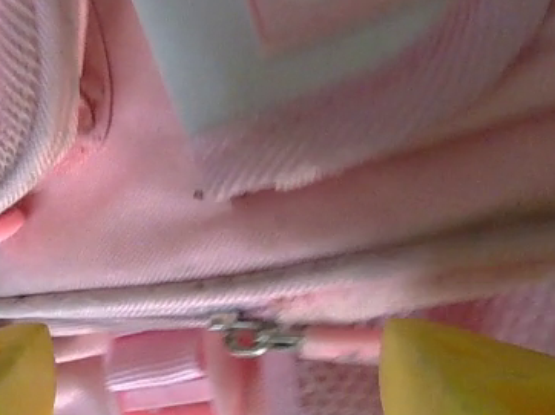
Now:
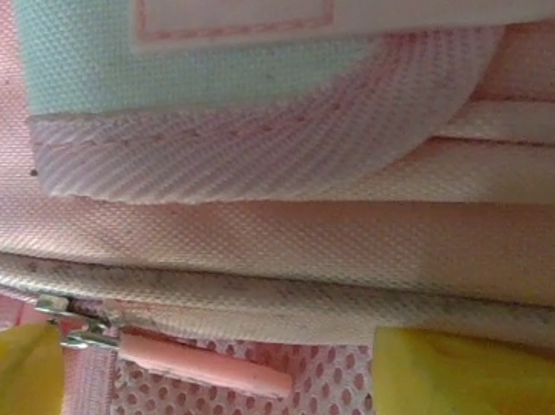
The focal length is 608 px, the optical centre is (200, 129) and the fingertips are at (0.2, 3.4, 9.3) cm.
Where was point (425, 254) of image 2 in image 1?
out of view
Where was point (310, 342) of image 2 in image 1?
[482, 288]
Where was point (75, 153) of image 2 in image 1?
[232, 152]
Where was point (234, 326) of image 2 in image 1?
[399, 296]
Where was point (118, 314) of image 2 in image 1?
[285, 314]
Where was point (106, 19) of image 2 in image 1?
[233, 40]
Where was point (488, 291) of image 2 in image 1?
out of view
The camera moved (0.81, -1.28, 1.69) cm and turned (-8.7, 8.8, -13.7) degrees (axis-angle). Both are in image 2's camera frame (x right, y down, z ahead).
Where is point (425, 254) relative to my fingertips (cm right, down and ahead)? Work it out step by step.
Same point in image 1: out of view, so can't triangulate
Depth by eye ≈ 7.7 cm
Right of the camera = (x - centre x) · depth / focal length = (425 - 200) · 7.7 / 608 = 2.8 cm
Down from the camera = (y - centre y) · depth / focal length = (254 - 129) · 7.7 / 608 = 1.6 cm
Offset = (right, down, depth) - fingertips = (2.8, 1.6, 7.7) - (0.2, 3.4, 9.3) = (2.6, -1.8, -1.6) cm
Between the fingers? no
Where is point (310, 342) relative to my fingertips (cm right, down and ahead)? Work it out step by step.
Same point in image 1: (482, 288)
Lens distortion: small
Corrected for the turn = (482, 288) rotated by (8.7, -8.8, 13.7) degrees = (338, 234)
Shift in y = 234 - 342 = -108 px
Pixels from centre = 234 - 129 = 105 px
Depth = (focal length · move down - pixels from centre · move ahead) / shift = (608 · (-1.28) - 105 · 1.69) / (-108) = (-778.24 - 177.45) / (-108) = -955.69 / (-108) = 8.8 cm
Right of the camera = (x - centre x) · depth / focal length = (310 - 200) · 8.8 / 608 = 1.6 cm
Down from the camera = (y - centre y) · depth / focal length = (342 - 129) · 8.8 / 608 = 3.1 cm
Offset = (right, down, depth) - fingertips = (1.6, 3.1, 8.8) - (0.2, 3.4, 9.3) = (1.4, -0.3, -0.5) cm
Between the fingers? yes
